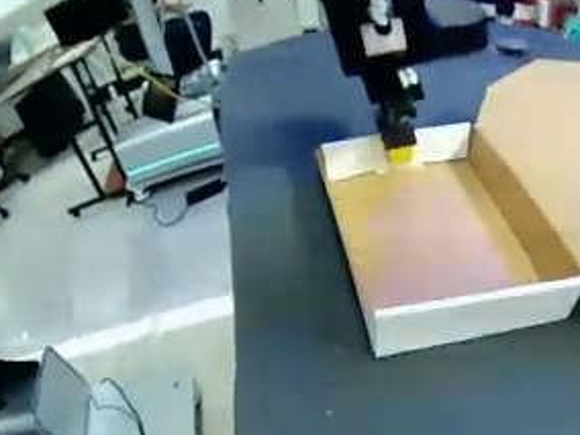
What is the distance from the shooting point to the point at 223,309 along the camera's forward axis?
1300 millimetres

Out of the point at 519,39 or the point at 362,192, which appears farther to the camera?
the point at 519,39

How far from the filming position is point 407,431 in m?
0.213

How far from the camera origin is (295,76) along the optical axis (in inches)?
25.26

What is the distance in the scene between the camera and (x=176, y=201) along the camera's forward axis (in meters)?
1.837

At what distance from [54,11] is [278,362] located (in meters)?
2.033

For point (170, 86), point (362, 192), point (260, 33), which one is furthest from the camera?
point (260, 33)

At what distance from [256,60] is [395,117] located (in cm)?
49.3

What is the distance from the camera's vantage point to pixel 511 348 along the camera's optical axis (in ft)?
0.790

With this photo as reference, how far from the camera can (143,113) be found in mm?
1814

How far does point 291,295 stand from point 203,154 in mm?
1571

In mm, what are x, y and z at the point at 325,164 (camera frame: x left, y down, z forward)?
(-32, -49, 390)

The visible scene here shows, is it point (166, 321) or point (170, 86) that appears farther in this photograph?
point (170, 86)

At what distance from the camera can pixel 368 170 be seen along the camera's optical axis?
0.400 metres

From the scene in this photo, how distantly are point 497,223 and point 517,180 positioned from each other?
41 mm

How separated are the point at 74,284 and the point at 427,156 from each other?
1.569m

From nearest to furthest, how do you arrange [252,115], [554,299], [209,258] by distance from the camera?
[554,299]
[252,115]
[209,258]

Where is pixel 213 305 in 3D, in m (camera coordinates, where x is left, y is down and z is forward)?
(0.244, 0.271, 1.322)

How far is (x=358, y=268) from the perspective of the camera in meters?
0.290

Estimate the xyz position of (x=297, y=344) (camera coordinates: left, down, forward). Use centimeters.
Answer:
(-0.4, 8.4, 27.5)

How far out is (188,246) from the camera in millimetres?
1585

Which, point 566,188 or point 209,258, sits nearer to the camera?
point 566,188

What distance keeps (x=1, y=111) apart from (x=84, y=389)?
2815 mm
